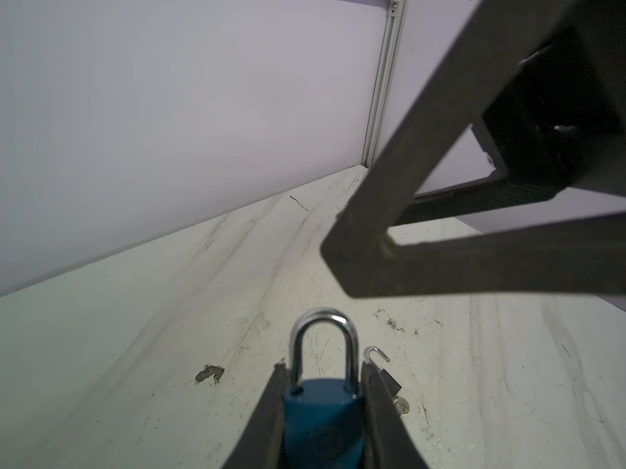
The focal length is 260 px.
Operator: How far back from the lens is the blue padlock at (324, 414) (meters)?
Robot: around 0.070 meters
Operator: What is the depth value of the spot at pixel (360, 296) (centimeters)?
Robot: around 6.2 centimeters
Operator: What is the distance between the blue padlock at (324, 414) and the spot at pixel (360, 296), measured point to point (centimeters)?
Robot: around 3.3 centimeters
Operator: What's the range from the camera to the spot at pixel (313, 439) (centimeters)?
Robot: around 6.5 centimeters
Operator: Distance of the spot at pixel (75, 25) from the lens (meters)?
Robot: around 0.326 meters
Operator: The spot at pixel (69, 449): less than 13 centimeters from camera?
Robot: no
